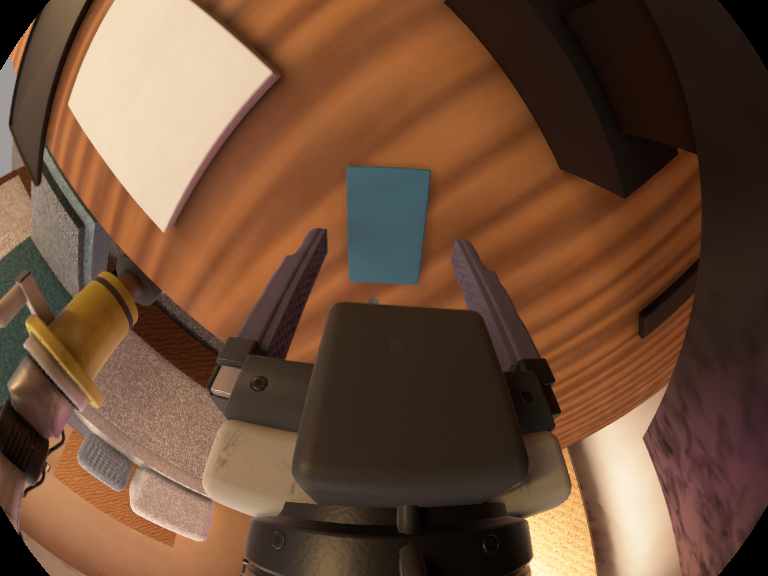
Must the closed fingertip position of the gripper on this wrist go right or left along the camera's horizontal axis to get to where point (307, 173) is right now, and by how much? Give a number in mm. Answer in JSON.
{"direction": "left", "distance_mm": 56}

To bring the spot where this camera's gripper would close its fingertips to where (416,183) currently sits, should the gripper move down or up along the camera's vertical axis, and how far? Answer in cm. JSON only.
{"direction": "up", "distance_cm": 4.1}

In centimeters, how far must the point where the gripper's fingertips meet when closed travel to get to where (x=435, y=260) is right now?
4.8

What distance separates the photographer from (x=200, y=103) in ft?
0.379

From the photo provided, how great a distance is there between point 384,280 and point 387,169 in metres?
0.085

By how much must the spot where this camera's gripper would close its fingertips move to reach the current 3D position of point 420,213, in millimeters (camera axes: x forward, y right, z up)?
(9, 21, 23)

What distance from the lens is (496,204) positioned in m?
0.171

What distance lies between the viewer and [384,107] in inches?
5.41

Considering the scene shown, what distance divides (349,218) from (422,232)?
0.170 ft

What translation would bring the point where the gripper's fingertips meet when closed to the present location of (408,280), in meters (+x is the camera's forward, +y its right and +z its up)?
(0.040, 0.015, -0.022)

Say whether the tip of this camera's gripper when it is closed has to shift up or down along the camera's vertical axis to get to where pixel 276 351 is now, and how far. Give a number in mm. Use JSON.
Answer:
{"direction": "down", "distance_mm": 50}

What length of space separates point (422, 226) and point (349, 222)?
0.051 metres

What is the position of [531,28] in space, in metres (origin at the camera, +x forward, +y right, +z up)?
(0.063, 0.064, 0.113)

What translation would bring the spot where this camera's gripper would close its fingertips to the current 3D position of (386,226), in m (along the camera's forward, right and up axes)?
(0.015, -0.003, 0.015)

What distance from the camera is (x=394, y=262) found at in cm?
19.8

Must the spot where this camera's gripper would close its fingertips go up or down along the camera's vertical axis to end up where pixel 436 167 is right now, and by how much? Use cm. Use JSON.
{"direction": "up", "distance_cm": 5.1}

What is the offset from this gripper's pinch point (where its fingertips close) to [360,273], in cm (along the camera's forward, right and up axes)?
(3.8, -2.2, -1.6)

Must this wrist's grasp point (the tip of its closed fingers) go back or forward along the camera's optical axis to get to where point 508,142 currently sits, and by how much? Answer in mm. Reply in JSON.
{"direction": "back", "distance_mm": 21}

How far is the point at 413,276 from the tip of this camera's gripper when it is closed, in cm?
4.6

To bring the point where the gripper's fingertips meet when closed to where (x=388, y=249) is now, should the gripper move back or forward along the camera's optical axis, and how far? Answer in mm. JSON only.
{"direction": "forward", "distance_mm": 25}
